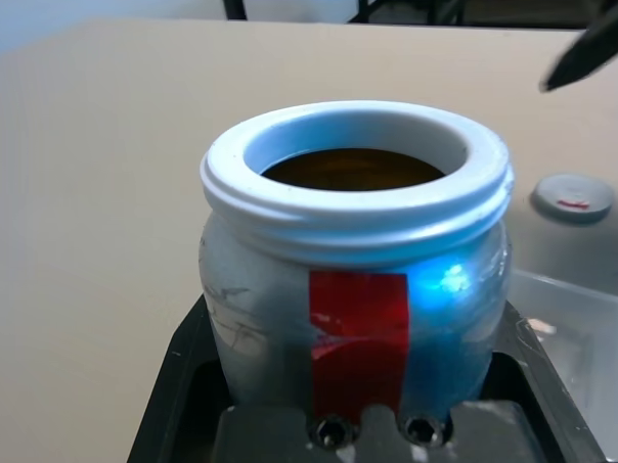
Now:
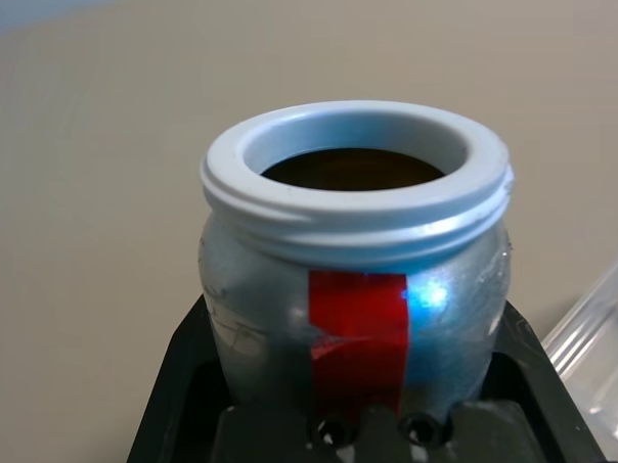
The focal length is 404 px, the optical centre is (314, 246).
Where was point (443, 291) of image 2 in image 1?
moved
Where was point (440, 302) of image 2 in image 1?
moved
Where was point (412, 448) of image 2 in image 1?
on the gripper
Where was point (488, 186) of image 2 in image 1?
on the gripper
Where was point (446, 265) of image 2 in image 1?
moved
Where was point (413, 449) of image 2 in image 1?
on the gripper
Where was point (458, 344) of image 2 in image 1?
on the gripper
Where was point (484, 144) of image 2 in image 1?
on the gripper
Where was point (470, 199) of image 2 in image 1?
on the gripper
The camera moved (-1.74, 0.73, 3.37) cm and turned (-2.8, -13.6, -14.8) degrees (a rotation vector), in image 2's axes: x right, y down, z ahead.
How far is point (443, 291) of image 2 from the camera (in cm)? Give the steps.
In image 1: it moved, so can't triangulate
Estimated depth ≈ 6.5 cm
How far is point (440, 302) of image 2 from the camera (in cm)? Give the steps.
In image 1: it moved, so can't triangulate
Estimated depth ≈ 6.4 cm
